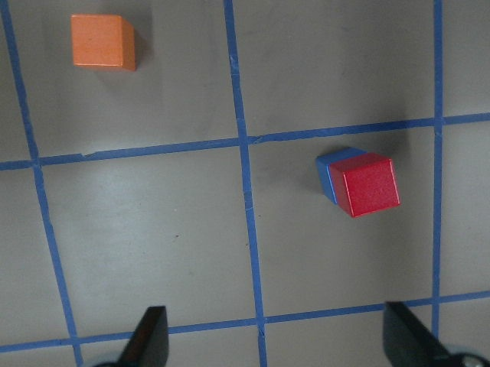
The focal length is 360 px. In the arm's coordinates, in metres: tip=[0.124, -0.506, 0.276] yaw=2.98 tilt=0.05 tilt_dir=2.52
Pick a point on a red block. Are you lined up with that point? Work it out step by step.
Red block: at (369, 183)
Spot straight below the gripper: (246, 200)
Error right in the picture ≈ 0.115 m
Error up in the picture ≈ 0.031 m
Picture right, in the arm's axes = (cos(yaw), sin(yaw)) = (cos(2.98), sin(2.98)) = (-0.987, 0.161)
Picture up, in the arm's axes = (-sin(yaw), cos(yaw)) = (-0.161, -0.987)
Move = error right * picture right + error up * picture up = 0.115 * (-0.987, 0.161) + 0.031 * (-0.161, -0.987) = (-0.118, -0.012) m
New position = tip + move = (0.124, -0.506) + (-0.118, -0.012) = (0.006, -0.518) m
Length of the move = sqrt((-0.118)^2 + (-0.012)^2) = 0.119 m
Lined up (within 0.02 m)? 0.119 >= 0.02, so no
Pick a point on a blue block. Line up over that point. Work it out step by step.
Blue block: at (328, 162)
Spot straight below the gripper: (246, 200)
Error right in the picture ≈ 0.089 m
Error up in the picture ≈ 0.048 m
Picture right, in the arm's axes = (cos(yaw), sin(yaw)) = (cos(2.98), sin(2.98)) = (-0.987, 0.161)
Picture up, in the arm's axes = (-sin(yaw), cos(yaw)) = (-0.161, -0.987)
Move = error right * picture right + error up * picture up = 0.089 * (-0.987, 0.161) + 0.048 * (-0.161, -0.987) = (-0.096, -0.033) m
New position = tip + move = (0.124, -0.506) + (-0.096, -0.033) = (0.028, -0.539) m
Length of the move = sqrt((-0.096)^2 + (-0.033)^2) = 0.102 m
Lined up to begin with (within 0.02 m)? 0.102 >= 0.02, so no
